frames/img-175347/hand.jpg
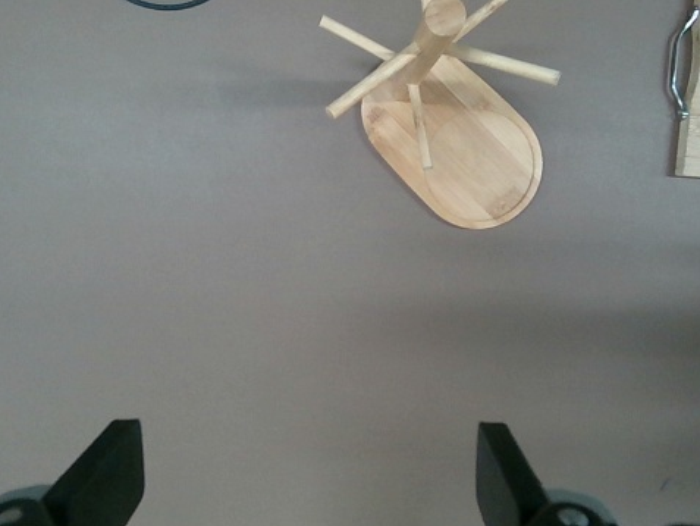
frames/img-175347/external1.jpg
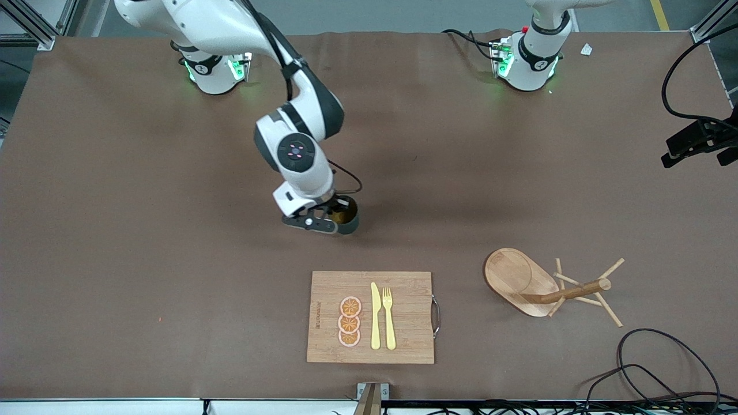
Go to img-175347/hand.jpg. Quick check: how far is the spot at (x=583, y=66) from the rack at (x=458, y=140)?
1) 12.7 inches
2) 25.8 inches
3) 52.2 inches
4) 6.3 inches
4
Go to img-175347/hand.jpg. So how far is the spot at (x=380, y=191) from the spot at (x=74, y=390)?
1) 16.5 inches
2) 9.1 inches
1
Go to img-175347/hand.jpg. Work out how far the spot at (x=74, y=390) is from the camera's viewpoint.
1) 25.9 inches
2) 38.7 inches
1
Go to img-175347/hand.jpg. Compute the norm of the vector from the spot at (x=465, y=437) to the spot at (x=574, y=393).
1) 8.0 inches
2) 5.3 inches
2
